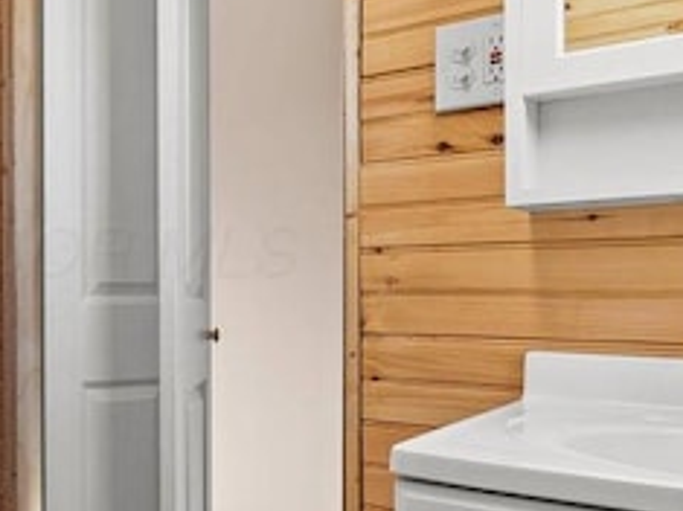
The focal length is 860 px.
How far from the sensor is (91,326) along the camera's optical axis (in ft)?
6.37

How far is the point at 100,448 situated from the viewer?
6.40 feet

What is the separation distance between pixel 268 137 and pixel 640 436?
6.89 feet

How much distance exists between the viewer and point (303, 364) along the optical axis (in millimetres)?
2957

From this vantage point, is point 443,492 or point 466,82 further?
point 466,82

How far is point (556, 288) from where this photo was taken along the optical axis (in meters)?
1.30

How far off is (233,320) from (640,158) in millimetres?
2026

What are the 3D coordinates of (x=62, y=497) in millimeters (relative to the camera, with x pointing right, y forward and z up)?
(-632, 1863, -557)

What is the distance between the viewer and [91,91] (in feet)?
6.42

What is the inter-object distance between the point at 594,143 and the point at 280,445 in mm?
1993

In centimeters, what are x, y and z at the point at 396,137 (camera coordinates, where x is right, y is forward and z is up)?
(7, 140, 18)

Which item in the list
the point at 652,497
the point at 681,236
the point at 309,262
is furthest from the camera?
the point at 309,262

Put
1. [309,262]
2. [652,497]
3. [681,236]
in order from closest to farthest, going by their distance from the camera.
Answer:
[652,497] → [681,236] → [309,262]

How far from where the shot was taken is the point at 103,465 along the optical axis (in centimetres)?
196

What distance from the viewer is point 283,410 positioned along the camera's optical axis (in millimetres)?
3000

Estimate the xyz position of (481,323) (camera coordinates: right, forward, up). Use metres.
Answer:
(0.18, 1.34, -0.10)

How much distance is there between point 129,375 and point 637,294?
119 centimetres

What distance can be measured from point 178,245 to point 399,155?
0.58 metres

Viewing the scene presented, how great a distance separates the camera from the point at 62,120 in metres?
1.89

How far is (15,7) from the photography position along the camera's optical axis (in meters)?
1.85

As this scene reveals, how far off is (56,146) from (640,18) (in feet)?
3.93

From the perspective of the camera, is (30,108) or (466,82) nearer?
(466,82)
